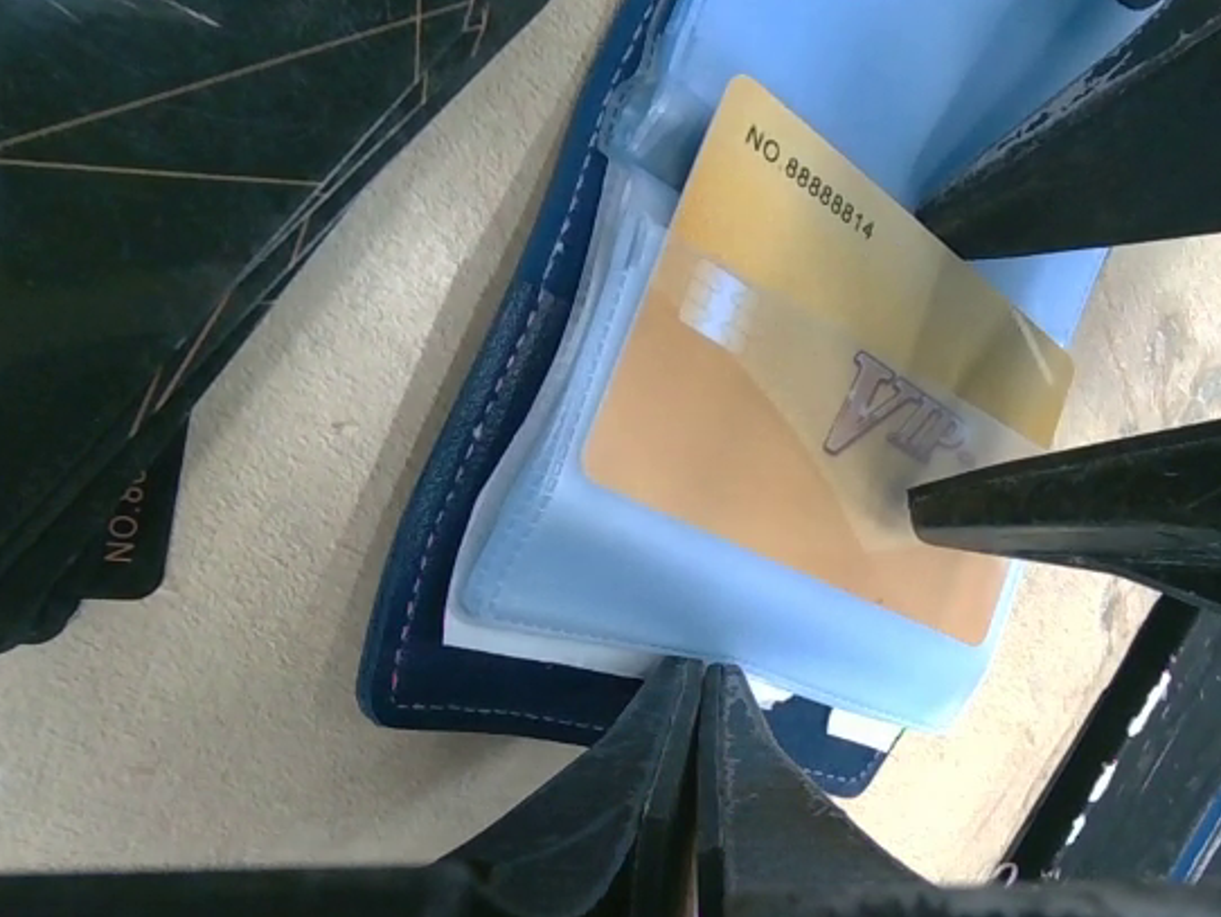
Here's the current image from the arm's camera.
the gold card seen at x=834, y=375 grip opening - 5 centimeters.
